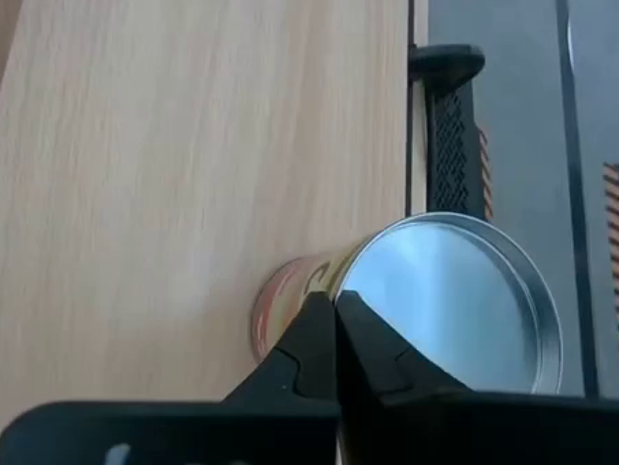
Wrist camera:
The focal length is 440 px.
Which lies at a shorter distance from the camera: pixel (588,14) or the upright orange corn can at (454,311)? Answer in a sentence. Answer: Of pixel (588,14) and the upright orange corn can at (454,311), the one in front from the camera's view is the upright orange corn can at (454,311).
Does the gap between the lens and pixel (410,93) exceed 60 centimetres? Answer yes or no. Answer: no
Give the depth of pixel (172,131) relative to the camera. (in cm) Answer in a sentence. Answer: From where the picture was taken, pixel (172,131) is about 18.9 centimetres away.
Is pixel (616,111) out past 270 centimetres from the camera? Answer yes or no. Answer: no
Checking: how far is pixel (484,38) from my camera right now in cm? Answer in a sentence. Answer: The estimated depth of pixel (484,38) from the camera is 165.2 centimetres.
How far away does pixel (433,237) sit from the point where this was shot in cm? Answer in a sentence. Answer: The distance between the lens and pixel (433,237) is 13.4 centimetres.
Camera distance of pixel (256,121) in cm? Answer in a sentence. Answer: Measured from the camera, pixel (256,121) is 20.7 centimetres away.
